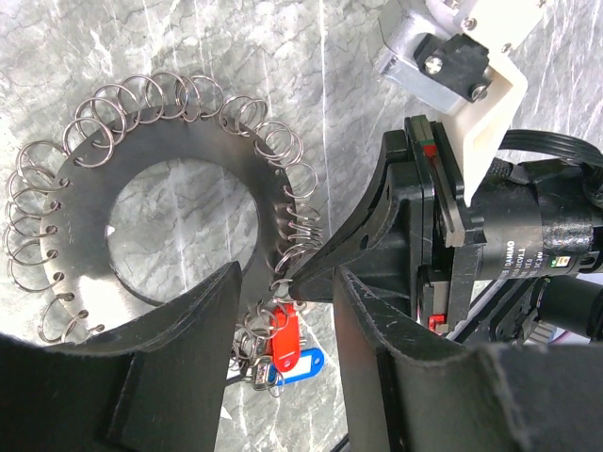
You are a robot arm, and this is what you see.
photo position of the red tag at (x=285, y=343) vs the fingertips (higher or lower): lower
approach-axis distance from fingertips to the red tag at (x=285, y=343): 2.0cm
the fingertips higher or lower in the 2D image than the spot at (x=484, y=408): higher
